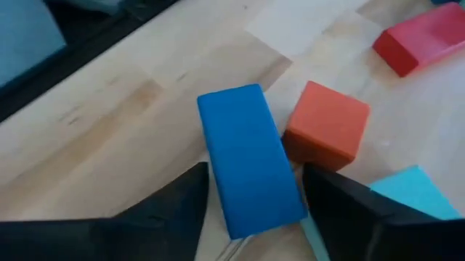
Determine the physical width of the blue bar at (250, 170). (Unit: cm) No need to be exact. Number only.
3

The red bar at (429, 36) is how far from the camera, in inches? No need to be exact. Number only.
5

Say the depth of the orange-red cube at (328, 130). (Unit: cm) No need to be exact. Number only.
10

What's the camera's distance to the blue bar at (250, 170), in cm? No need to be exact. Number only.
9

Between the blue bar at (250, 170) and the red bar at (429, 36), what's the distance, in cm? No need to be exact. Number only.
14

